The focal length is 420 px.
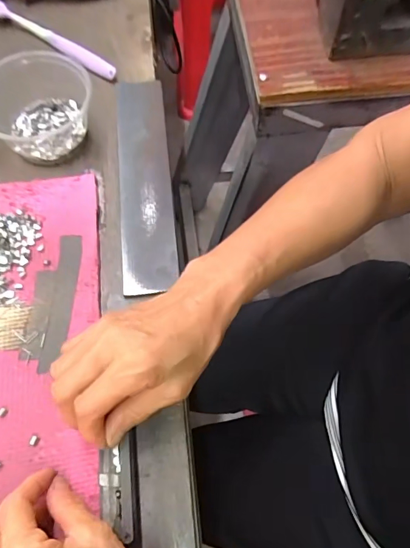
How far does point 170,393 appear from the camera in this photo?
26.6 centimetres

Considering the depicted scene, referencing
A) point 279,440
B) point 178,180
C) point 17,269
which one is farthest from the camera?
point 178,180

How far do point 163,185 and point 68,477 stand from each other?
0.871 ft

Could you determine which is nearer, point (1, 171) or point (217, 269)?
point (217, 269)

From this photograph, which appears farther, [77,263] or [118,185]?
[118,185]

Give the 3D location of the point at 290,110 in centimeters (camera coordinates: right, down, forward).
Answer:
(10.7, -19.9, 55.3)

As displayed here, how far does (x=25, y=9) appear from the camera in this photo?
0.529m

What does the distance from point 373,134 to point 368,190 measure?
0.050 metres

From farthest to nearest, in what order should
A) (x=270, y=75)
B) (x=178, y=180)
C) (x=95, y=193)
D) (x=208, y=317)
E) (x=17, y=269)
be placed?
(x=178, y=180)
(x=270, y=75)
(x=95, y=193)
(x=17, y=269)
(x=208, y=317)

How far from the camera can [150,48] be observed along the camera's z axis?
1.699ft

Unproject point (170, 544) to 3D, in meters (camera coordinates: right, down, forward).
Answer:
(-0.025, 0.194, 0.282)

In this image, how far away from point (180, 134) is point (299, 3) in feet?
2.700

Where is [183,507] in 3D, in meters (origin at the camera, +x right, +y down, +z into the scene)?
(-0.016, 0.173, 0.293)

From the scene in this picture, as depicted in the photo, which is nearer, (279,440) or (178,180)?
(279,440)

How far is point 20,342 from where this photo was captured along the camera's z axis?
33.9cm

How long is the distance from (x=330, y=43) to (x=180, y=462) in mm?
511

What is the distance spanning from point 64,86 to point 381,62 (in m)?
0.377

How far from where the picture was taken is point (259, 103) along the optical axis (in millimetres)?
538

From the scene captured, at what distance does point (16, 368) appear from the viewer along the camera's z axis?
0.330 m

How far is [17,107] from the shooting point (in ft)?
1.471

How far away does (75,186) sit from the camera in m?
0.412

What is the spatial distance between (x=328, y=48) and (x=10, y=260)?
1.482 feet

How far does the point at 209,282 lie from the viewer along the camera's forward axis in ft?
0.952
